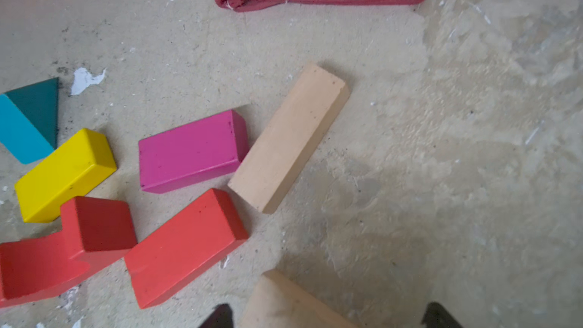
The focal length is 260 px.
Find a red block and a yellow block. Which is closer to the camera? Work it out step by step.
Red block: at (204, 231), depth ≈ 13.2 cm
Yellow block: at (80, 163), depth ≈ 15.7 cm
Compare the depths: 13.2 < 15.7
Answer: red block
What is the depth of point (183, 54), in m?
0.17
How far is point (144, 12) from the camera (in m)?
0.19
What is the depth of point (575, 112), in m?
0.12
